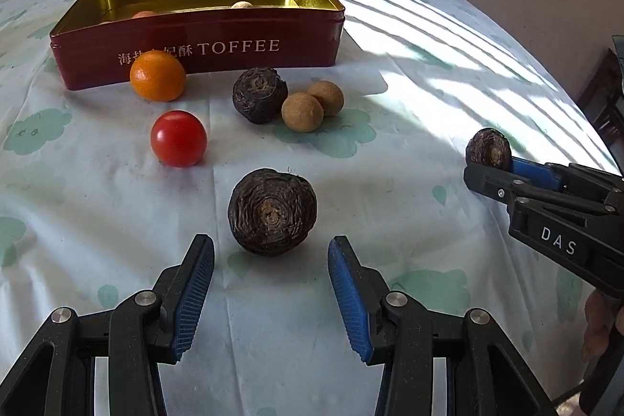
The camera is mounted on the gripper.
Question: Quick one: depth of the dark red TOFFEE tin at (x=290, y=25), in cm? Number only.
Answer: 19.8

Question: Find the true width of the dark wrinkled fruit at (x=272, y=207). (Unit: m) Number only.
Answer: 0.037

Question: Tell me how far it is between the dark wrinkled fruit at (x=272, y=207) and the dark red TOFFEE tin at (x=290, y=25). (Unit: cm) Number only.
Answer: 14.3

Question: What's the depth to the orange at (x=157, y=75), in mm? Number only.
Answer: 169

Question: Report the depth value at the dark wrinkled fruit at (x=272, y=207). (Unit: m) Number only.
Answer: 0.121

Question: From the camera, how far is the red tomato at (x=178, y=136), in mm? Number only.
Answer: 141

